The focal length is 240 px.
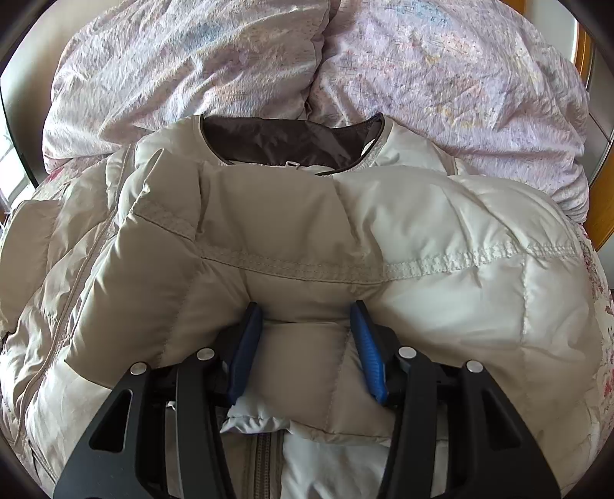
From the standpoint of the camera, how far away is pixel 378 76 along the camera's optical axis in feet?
0.677

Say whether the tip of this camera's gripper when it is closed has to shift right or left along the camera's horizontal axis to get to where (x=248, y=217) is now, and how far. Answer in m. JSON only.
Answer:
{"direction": "left", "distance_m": 0.030}

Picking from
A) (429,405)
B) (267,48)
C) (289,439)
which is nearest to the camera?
(429,405)

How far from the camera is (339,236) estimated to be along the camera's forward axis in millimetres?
121

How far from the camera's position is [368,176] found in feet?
0.479

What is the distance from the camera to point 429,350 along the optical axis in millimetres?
94

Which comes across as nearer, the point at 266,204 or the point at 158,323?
the point at 158,323

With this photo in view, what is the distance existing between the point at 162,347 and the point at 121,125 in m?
0.323

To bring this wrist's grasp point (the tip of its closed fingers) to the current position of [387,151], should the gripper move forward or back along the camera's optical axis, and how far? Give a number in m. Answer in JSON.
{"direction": "forward", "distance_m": 0.064}

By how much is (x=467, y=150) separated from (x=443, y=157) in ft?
0.221

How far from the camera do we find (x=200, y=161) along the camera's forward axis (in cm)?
18.4

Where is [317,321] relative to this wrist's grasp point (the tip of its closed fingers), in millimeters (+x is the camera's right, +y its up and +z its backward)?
(5, -1, 11)

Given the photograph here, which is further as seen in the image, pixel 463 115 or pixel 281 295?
pixel 463 115

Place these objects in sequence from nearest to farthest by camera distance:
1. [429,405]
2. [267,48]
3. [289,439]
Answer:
[429,405] < [289,439] < [267,48]

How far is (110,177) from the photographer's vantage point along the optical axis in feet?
0.569

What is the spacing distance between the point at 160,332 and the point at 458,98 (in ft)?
1.101

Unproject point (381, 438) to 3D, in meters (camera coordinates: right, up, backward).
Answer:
(0.029, -0.075, -0.068)

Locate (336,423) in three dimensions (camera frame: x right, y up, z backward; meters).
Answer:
(0.012, -0.069, -0.075)

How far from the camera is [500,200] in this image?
115 millimetres

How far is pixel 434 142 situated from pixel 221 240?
0.823 feet

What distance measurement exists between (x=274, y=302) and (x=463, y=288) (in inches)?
3.75

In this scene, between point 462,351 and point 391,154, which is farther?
point 391,154

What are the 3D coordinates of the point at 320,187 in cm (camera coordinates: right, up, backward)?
(0.8, 3.5, -13.0)

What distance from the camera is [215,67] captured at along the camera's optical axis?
0.616 feet

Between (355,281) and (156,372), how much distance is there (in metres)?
0.099

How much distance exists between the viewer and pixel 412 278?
11.2 centimetres

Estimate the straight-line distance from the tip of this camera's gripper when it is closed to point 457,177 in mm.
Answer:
143
